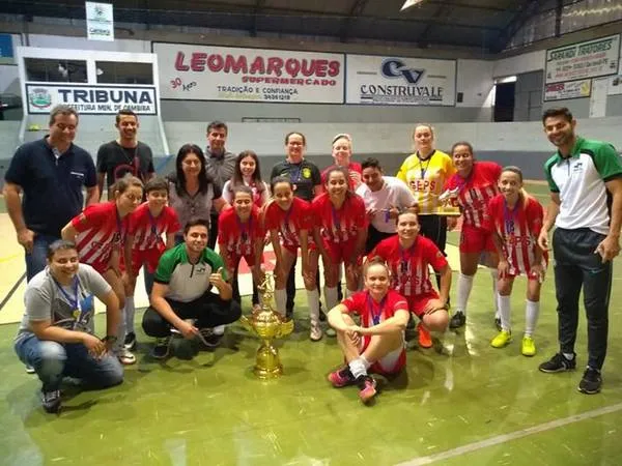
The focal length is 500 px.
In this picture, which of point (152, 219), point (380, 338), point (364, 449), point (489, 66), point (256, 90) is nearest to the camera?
point (364, 449)

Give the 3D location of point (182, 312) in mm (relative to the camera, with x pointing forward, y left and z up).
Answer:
(3877, 987, -611)

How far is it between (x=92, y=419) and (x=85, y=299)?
0.75 m

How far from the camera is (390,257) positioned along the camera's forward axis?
3883 mm

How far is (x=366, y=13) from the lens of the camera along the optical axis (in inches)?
721

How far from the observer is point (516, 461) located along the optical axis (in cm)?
256

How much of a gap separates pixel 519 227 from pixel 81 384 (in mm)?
3416

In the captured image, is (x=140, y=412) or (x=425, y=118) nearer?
(x=140, y=412)

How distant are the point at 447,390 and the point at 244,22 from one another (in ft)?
55.7

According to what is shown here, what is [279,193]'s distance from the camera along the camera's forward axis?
4.03 meters

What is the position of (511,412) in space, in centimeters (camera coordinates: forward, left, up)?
(306, -122, -109)

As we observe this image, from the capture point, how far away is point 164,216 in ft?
12.8

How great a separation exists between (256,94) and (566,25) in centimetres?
1169

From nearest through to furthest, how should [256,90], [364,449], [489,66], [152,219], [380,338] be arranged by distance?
[364,449], [380,338], [152,219], [256,90], [489,66]

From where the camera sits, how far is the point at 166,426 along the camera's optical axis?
291cm

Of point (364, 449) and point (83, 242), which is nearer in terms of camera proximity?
point (364, 449)

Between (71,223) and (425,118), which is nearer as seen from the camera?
(71,223)

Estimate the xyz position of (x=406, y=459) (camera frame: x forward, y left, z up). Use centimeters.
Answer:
(258, -49, -116)

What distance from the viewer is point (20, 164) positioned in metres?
3.43

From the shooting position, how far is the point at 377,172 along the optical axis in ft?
13.9

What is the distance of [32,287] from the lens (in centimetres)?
300

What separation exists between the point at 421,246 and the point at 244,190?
147 cm

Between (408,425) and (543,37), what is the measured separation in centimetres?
2046
